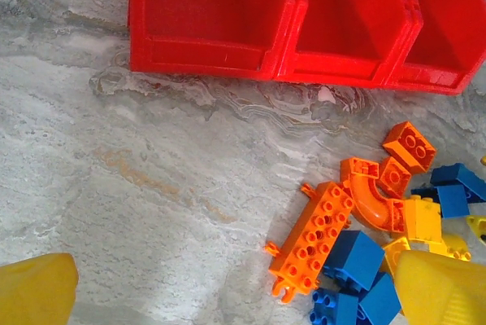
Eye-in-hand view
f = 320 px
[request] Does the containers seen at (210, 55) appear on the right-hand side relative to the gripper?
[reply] no
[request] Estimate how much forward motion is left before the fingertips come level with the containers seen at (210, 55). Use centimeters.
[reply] 18.4 cm
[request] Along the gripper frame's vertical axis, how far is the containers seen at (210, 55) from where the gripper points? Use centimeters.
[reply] 3.1 cm up
